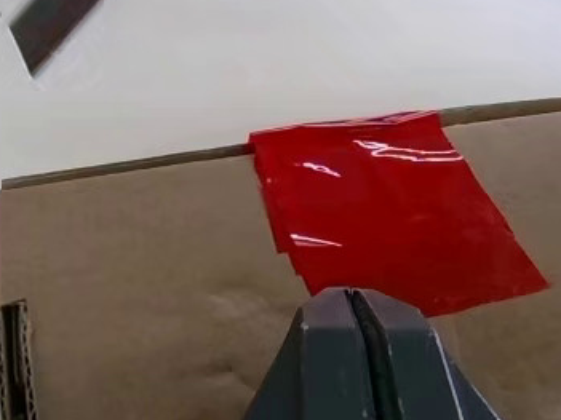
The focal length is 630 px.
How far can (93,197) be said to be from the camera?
128mm

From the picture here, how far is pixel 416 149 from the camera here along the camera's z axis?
14.6cm

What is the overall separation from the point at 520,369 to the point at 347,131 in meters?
0.07

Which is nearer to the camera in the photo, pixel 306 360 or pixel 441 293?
pixel 306 360

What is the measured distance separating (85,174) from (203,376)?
0.06 metres

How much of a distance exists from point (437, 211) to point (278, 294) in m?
0.04

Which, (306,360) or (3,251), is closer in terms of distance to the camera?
(306,360)

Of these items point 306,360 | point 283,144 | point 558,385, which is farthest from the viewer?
point 283,144

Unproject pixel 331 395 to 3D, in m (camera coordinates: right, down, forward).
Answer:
(0.005, 0.019, 0.064)

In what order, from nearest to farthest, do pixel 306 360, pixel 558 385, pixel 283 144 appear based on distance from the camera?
pixel 306 360, pixel 558 385, pixel 283 144

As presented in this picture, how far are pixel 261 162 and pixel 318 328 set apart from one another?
0.226 feet

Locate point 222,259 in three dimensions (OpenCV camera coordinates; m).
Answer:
(-0.011, 0.009, 0.118)

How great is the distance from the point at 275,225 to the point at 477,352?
45 millimetres

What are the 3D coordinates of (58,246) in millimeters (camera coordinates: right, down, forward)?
(-41, 7, 119)

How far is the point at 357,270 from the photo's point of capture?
119 mm

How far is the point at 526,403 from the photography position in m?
0.10

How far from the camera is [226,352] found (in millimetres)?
103

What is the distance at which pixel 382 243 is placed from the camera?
12.5 cm

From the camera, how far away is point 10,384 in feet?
0.33

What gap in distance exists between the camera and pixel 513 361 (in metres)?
0.11

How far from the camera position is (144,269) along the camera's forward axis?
0.12m

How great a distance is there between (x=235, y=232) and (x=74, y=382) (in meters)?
0.04
